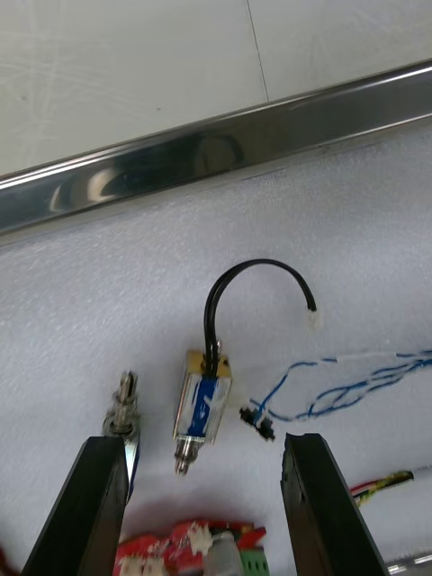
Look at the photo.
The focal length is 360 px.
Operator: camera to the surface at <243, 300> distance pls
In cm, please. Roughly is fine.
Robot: Maybe 12 cm.
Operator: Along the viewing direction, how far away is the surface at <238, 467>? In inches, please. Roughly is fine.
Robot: Around 6 in.
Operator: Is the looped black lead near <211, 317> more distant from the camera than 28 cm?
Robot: no
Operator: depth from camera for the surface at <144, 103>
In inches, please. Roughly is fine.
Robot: Approximately 4 in.
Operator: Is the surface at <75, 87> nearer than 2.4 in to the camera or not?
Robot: no
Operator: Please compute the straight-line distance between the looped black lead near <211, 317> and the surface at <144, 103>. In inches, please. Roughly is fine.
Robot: roughly 3 in
